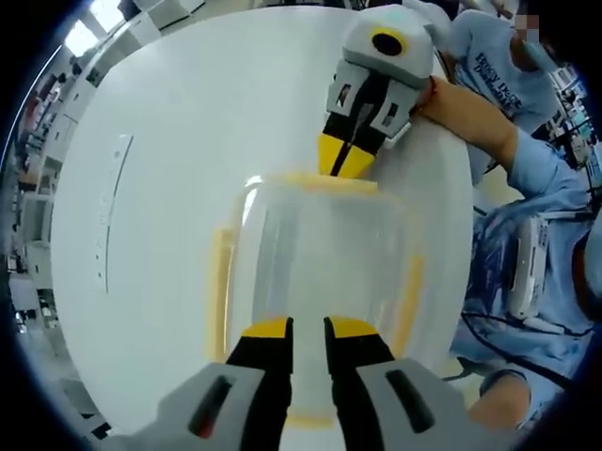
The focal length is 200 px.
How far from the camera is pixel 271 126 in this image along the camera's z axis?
0.724 ft

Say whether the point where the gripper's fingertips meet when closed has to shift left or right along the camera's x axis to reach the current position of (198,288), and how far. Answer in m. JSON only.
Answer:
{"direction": "left", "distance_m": 0.126}

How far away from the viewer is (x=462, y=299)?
0.191m

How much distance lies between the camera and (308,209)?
208 millimetres

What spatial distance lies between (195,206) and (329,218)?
0.160 m

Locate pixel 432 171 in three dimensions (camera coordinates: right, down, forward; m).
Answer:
(0.161, -0.068, 0.210)

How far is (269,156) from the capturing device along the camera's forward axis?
0.216 m

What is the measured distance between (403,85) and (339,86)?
0.057 meters

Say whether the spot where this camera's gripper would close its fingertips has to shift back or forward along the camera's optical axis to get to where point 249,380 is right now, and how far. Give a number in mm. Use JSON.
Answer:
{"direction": "back", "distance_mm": 75}

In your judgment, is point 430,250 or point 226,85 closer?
point 430,250

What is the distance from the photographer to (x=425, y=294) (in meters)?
0.195

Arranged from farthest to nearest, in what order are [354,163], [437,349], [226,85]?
[226,85], [437,349], [354,163]

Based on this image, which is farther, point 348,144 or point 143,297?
point 143,297

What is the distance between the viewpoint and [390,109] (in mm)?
136

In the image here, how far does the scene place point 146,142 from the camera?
229 mm

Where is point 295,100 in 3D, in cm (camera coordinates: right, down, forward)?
(-1.3, -16.5, 22.4)

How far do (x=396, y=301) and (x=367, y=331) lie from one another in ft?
0.456

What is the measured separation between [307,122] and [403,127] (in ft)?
0.407

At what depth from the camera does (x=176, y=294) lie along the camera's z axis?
7.97 inches

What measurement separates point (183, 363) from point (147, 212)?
0.730ft

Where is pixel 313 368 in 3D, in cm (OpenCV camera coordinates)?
(0.9, 16.9, 18.9)

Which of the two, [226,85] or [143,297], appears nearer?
[143,297]

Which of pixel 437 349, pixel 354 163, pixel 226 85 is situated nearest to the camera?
pixel 354 163

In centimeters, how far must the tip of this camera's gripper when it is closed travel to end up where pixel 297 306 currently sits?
8.2

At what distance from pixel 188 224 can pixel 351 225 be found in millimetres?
190

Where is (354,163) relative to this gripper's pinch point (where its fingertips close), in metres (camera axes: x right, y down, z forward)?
(0.040, -0.099, 0.021)

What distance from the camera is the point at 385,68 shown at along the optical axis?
0.115 meters
